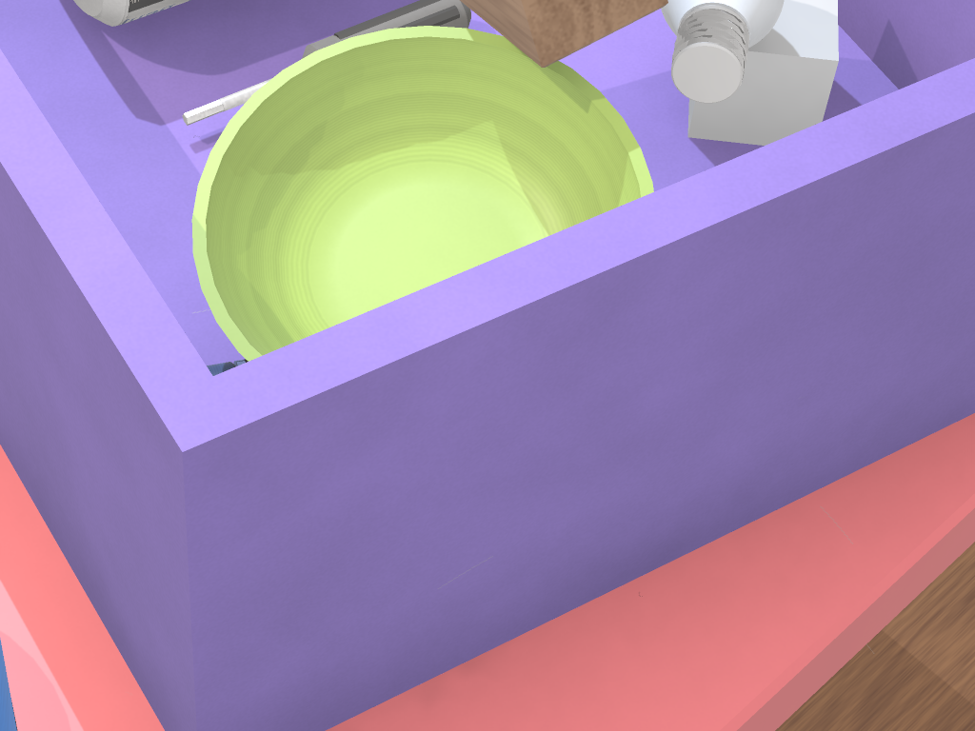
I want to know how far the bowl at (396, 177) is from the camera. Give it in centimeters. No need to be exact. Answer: 54 cm
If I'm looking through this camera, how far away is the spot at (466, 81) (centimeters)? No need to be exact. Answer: 53 cm
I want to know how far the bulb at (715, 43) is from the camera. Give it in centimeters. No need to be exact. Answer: 52 cm
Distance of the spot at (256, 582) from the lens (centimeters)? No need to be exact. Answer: 42 cm
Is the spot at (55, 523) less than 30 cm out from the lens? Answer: Nope
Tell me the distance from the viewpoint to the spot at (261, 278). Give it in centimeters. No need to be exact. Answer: 52 cm
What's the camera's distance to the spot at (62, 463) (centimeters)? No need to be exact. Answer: 47 cm
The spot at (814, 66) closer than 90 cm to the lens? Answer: Yep
